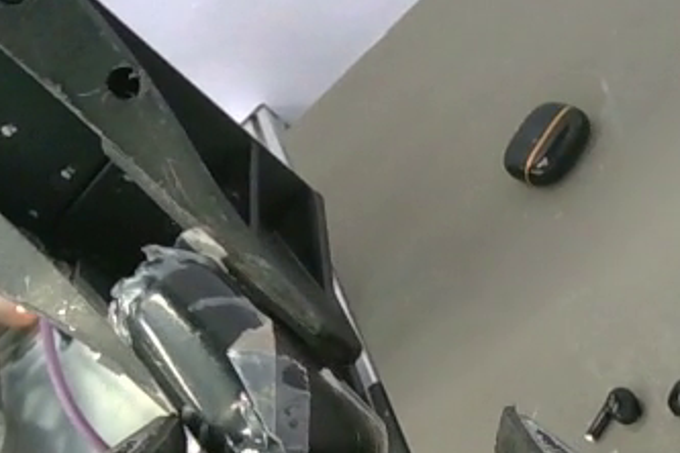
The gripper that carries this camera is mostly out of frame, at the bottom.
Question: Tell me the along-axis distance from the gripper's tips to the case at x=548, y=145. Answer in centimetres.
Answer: 30.6 cm

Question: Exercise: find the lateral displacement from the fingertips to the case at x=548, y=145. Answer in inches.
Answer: right by 4.5 in

